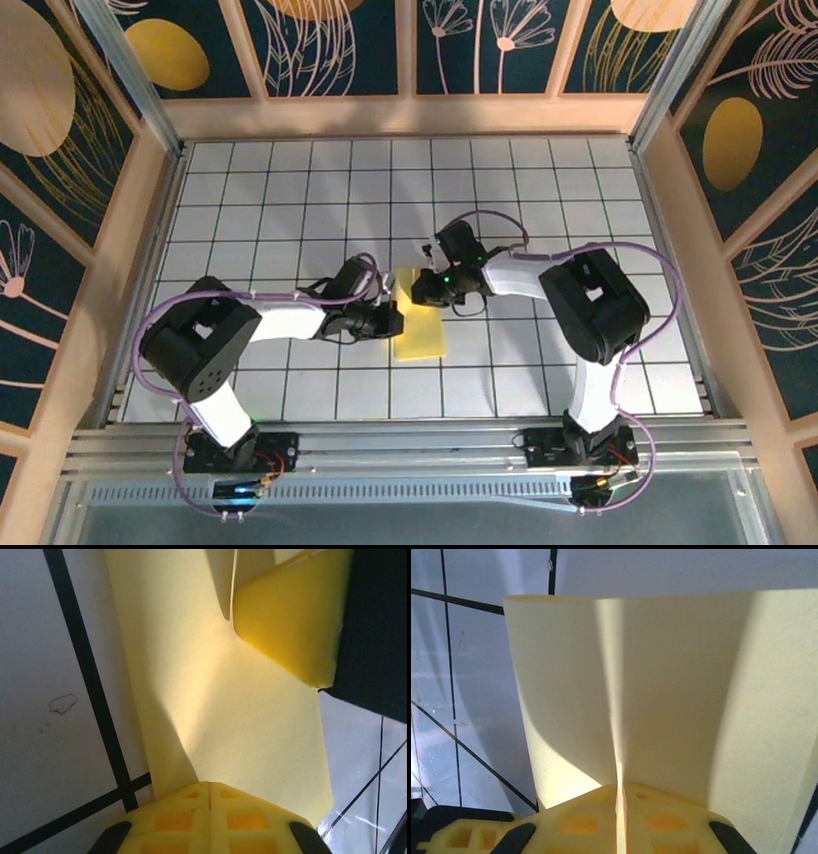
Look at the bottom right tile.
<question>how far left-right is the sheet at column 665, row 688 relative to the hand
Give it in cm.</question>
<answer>1.3 cm right</answer>
